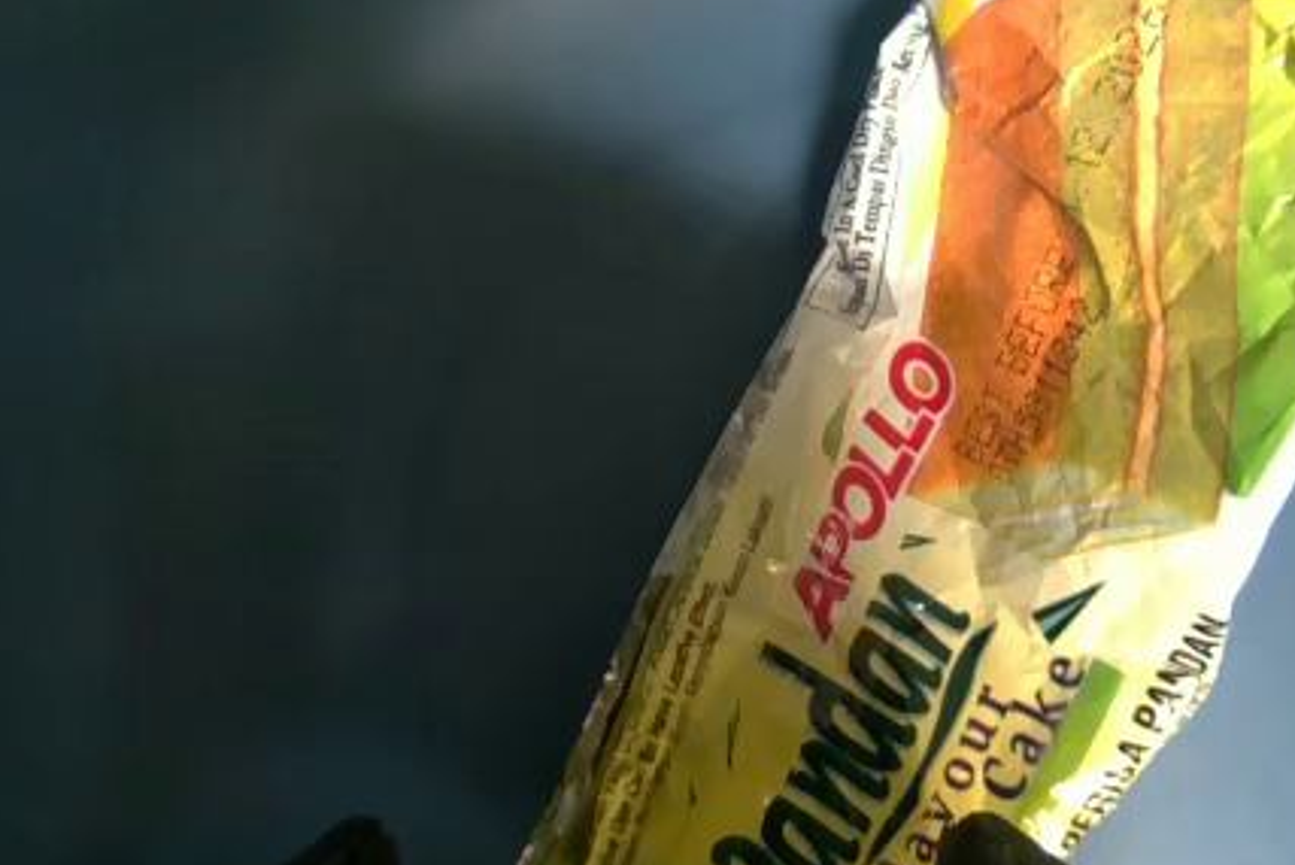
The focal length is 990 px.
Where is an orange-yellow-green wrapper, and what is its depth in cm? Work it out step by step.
Location: (1157, 147)
Opposite edges: (758, 372), (1229, 609)
Size in the image = sqrt((1229 - 758)**2 + (609 - 372)**2) = 527 px
True size ~ 4.9 cm
Depth = focal length * true size / size in the image = 990 * 4.9 / 527 = 9.2 cm
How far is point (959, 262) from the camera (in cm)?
9.5
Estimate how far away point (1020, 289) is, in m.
0.09
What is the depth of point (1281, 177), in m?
0.08
